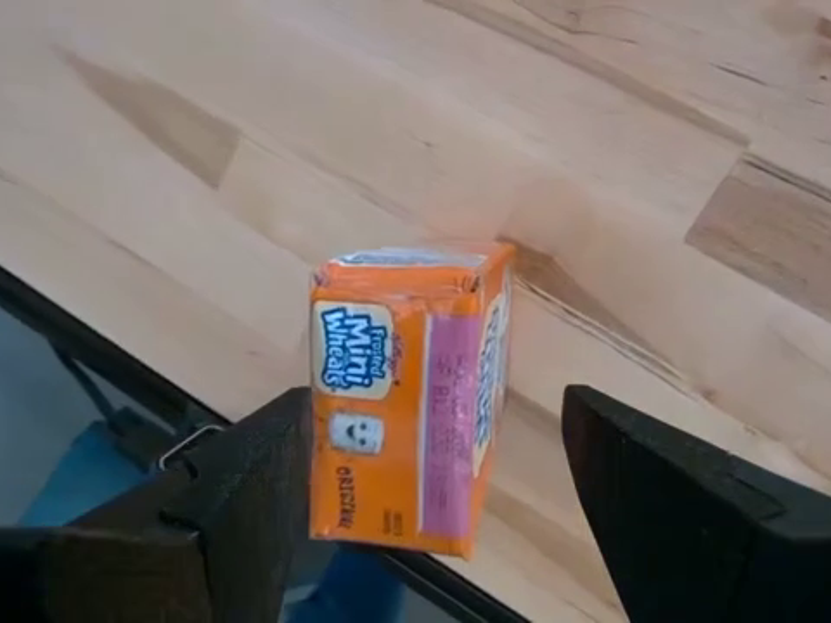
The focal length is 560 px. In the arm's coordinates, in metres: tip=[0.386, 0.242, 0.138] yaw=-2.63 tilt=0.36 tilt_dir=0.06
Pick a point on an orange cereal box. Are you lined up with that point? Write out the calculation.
Orange cereal box: pixel (409, 398)
Where the gripper would land: (466, 378)
Offset right in the image ≈ -0.012 m
Offset up in the image ≈ -0.006 m
Image right, in the arm's axes = (cos(yaw), sin(yaw)) = (cos(-2.63), sin(-2.63)) = (-0.872, -0.490)
Image up, in the arm's axes = (-sin(yaw), cos(yaw)) = (0.490, -0.872)
Move = offset right × image right + offset up × image up = -0.012 × (-0.872, -0.490) + (-0.006) × (0.490, -0.872) = (0.008, 0.011) m
New position = tip + move = (0.386, 0.242) + (0.008, 0.011) = (0.394, 0.253) m
Distance to move = √(0.008² + 0.011²) = 0.014 m
Lined up (within 0.02 m)? 0.014 < 0.02, so yes
